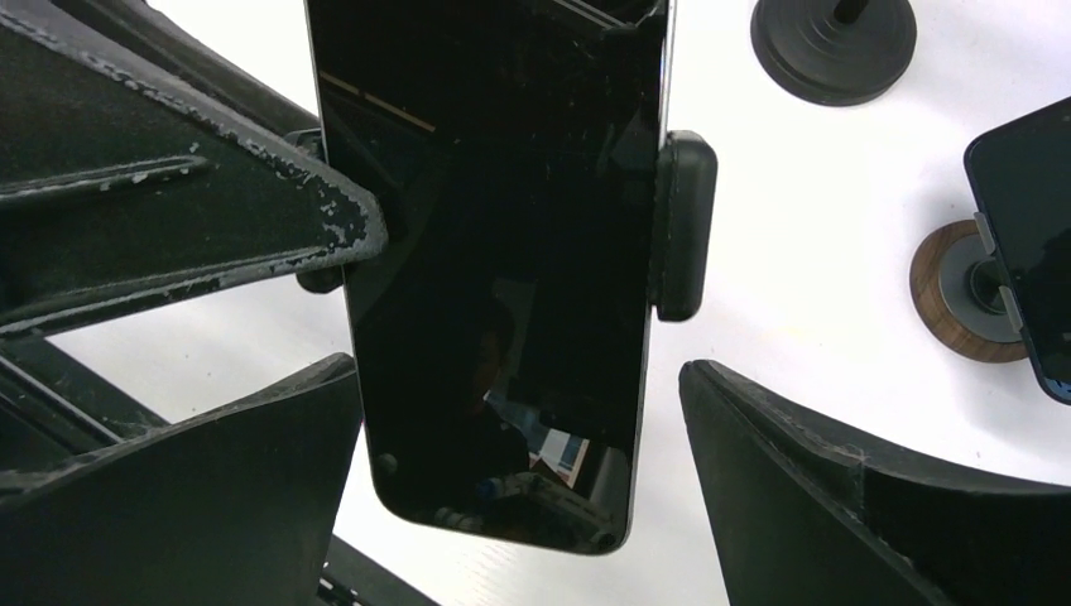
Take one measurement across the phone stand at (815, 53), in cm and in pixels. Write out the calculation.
Physical span: about 10.4 cm
Opposite edges: (755, 53), (912, 53)
Apparent span = 912 - 755 = 157 px
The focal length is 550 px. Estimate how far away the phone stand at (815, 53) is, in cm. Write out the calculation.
Distance from the camera = focal length * physical span / apparent span = 550 * 10.4 / 157 = 36.4 cm
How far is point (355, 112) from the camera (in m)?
0.109
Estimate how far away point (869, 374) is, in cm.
33.6
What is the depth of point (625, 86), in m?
0.097
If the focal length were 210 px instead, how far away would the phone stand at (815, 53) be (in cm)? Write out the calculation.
Distance from the camera = focal length * physical span / apparent span = 210 * 10.4 / 157 = 13.9 cm
